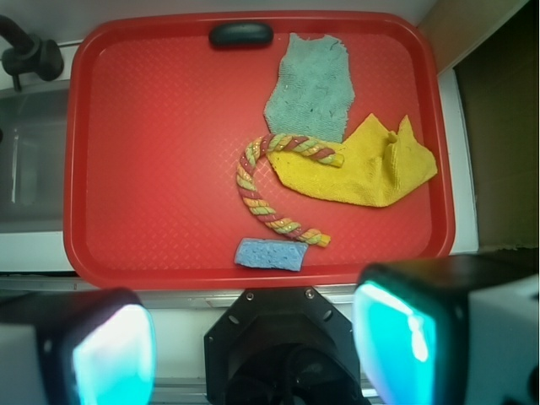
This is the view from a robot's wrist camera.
**How far would I have to move to get from the light blue cloth @ (312, 84) to the yellow cloth @ (370, 169) in a straight line? Use inches. Return JSON.**
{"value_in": 4.3}

**What's the physical length of the sponge @ (270, 253)? Use inches. Return JSON.**
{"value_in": 2.5}

**narrower than 2 inches, the sponge @ (270, 253)? Return JSON.**
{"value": true}

**Roughly how far is the sponge @ (270, 253) from the faucet @ (29, 56) in the actual scene? Use inches. Return JSON.**
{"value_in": 12.9}

